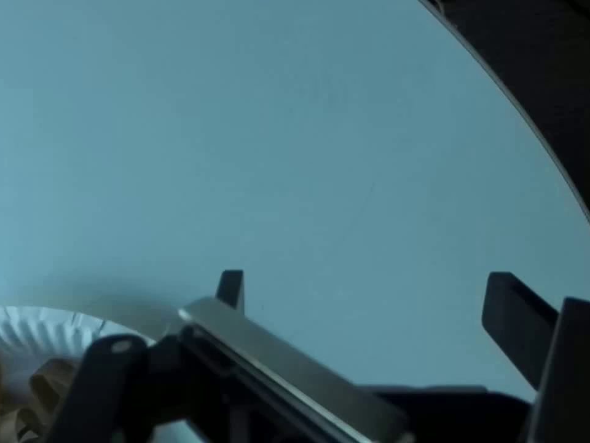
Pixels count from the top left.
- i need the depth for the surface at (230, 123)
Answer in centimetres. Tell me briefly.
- Depth: 20.2cm.
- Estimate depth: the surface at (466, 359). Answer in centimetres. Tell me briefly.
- About 23.1cm from the camera.
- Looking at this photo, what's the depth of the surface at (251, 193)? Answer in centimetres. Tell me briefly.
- Depth: 21.1cm.
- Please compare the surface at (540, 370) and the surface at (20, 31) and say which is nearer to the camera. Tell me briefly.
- Should be the surface at (540, 370).
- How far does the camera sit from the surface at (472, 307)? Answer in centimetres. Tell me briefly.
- About 22.3cm from the camera.
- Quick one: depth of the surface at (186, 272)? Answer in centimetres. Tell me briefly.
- Depth: 22.4cm.
